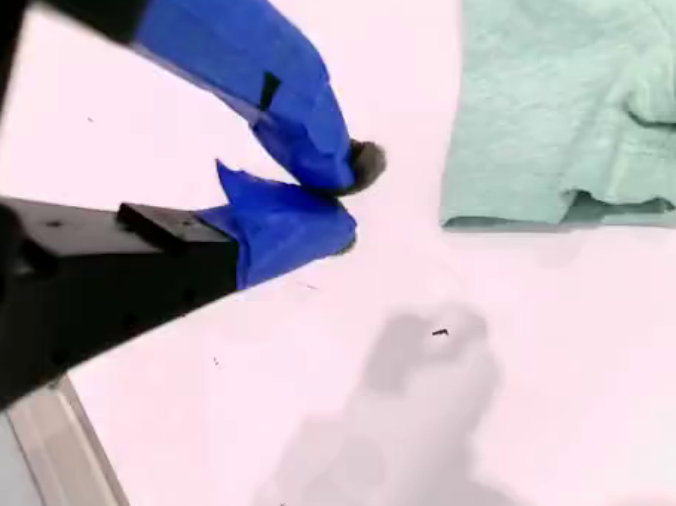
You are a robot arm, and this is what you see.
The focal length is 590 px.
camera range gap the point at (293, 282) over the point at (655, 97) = 2.9 inches
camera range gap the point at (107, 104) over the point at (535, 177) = 5.5 inches
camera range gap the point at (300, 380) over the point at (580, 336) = 2.3 inches
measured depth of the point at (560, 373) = 6.3 inches
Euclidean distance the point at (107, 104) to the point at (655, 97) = 10.2 inches
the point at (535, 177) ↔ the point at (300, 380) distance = 4.3 inches
